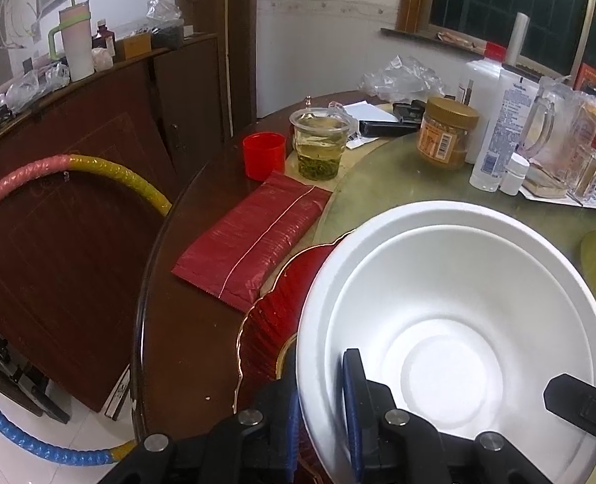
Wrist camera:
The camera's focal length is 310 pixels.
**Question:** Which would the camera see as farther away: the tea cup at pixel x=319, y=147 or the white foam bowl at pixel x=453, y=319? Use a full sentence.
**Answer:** Comparing the white foam bowl at pixel x=453, y=319 and the tea cup at pixel x=319, y=147, the more distant object is the tea cup.

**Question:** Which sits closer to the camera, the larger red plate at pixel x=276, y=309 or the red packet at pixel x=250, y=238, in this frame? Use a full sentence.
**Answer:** When the larger red plate at pixel x=276, y=309 and the red packet at pixel x=250, y=238 are compared by distance to the camera, the closer is the larger red plate.

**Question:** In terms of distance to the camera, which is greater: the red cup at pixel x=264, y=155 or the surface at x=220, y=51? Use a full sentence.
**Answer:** Of the red cup at pixel x=264, y=155 and the surface at x=220, y=51, the one sitting further away is the surface at x=220, y=51.

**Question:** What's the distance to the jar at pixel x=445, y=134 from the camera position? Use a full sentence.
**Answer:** The camera sees the jar at pixel x=445, y=134 at a depth of 33.0cm.

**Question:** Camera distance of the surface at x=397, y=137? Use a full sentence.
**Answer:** The distance between the lens and the surface at x=397, y=137 is 46.7cm.

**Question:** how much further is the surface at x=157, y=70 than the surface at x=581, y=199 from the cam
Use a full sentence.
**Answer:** Compared with the surface at x=581, y=199, the surface at x=157, y=70 is farther from the lens by 53.2cm.

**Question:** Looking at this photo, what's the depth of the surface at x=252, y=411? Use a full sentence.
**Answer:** The distance between the lens and the surface at x=252, y=411 is 7.7cm.

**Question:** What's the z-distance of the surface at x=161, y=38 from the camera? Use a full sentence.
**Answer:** From where the picture was taken, the surface at x=161, y=38 is about 86.5cm away.

